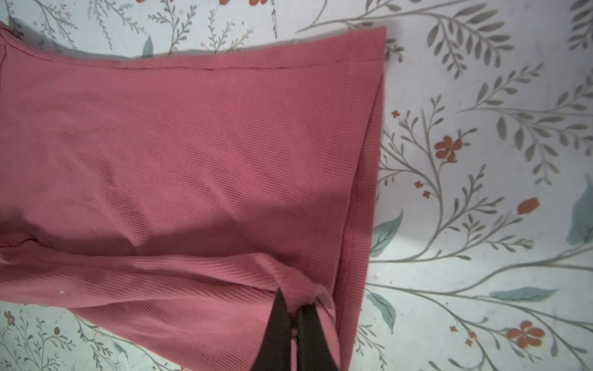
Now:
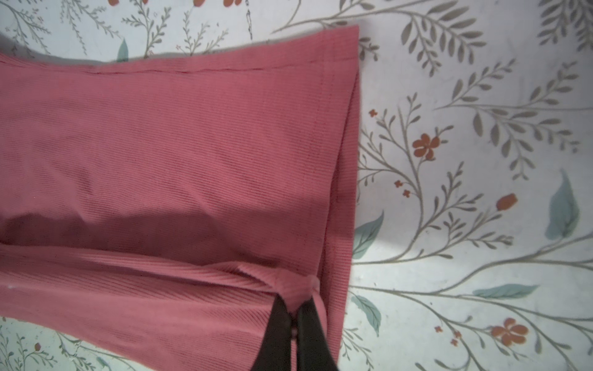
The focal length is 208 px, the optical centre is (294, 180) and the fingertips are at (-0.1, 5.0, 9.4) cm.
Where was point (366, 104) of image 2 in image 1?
[390, 105]
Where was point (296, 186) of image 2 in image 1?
[317, 184]
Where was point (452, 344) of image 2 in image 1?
[466, 344]
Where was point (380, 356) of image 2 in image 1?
[394, 353]
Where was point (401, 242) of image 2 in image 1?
[419, 242]
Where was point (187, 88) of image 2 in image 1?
[211, 85]
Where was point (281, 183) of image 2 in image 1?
[302, 181]
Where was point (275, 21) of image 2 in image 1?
[300, 21]
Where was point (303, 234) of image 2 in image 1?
[322, 231]
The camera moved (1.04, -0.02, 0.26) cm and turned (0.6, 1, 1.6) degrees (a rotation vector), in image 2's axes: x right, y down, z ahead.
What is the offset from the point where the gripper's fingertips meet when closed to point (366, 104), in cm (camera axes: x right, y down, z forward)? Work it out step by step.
Match in image 1: (390, 105)
Lens distortion: small
Without the rotation = (390, 105) rotated by (-0.6, -1, -1.6) degrees = (383, 105)
Parallax in x = 383 - 366 = 17 px
Pixels from centre = 383 - 294 = 89 px
Depth = (focal length * move right - pixels from centre * move ahead) / parallax = (208 * 1.04 - 89 * 0.26) / 17 = (216.32 - 23.14) / 17 = 193.18 / 17 = 11.4 cm
Right of the camera ~ 4.0 cm
Down from the camera ~ -3.9 cm
Offset = (right, down, depth) - fingertips = (4.0, -3.9, 11.4) - (-0.1, 5.0, 9.4) = (4.1, -8.9, 2.0) cm
Between the fingers? no
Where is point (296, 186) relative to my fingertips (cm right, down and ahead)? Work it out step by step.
Match in image 1: (317, 184)
Lens distortion: small
Without the rotation = (317, 184) rotated by (-0.6, -1, -1.6) degrees = (313, 186)
Parallax in x = 313 - 296 = 17 px
Pixels from centre = 313 - 294 = 19 px
Depth = (focal length * move right - pixels from centre * move ahead) / parallax = (208 * 1.04 - 19 * 0.26) / 17 = (216.32 - 4.94) / 17 = 211.38 / 17 = 12.4 cm
Right of the camera = (x - centre x) * depth / focal length = (296 - 294) * 12.4 / 208 = 0.1 cm
Down from the camera = (y - centre y) * depth / focal length = (186 - 180) * 12.4 / 208 = 0.4 cm
Offset = (right, down, depth) - fingertips = (0.1, 0.4, 12.4) - (-0.1, 5.0, 9.4) = (0.2, -4.6, 3.0) cm
Between the fingers? no
